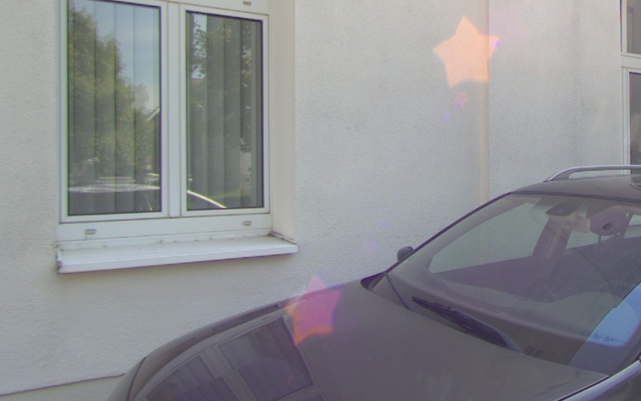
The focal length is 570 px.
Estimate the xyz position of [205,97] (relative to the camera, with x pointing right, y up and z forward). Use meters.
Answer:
(-0.76, 0.68, 4.03)

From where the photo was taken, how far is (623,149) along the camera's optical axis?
5.32 meters

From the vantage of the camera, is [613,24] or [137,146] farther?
[613,24]

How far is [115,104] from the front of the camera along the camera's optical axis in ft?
12.5

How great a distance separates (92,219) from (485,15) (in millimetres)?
2651

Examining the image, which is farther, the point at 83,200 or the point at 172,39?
the point at 83,200

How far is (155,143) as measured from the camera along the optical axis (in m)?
3.40

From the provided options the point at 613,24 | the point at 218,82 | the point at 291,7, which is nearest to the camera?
the point at 291,7

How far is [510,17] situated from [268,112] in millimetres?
1779

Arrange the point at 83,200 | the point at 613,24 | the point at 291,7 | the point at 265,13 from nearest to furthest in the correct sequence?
the point at 291,7
the point at 265,13
the point at 83,200
the point at 613,24

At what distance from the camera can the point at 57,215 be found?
3510 millimetres

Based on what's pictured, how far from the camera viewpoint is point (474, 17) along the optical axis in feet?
12.2

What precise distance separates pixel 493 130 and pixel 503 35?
2.08 ft

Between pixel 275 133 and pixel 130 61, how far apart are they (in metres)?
1.12

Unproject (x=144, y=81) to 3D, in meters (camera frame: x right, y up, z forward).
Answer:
(-1.10, 0.73, 3.84)

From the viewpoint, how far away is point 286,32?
323 centimetres

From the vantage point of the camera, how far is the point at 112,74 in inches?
149

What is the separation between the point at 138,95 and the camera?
12.7ft

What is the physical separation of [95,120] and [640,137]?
4909mm

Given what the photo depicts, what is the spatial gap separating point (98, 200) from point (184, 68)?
96 centimetres

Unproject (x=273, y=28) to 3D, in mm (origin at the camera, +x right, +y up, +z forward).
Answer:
(-272, 983, 3454)

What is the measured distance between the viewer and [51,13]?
319 cm

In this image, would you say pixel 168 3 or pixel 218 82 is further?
pixel 218 82
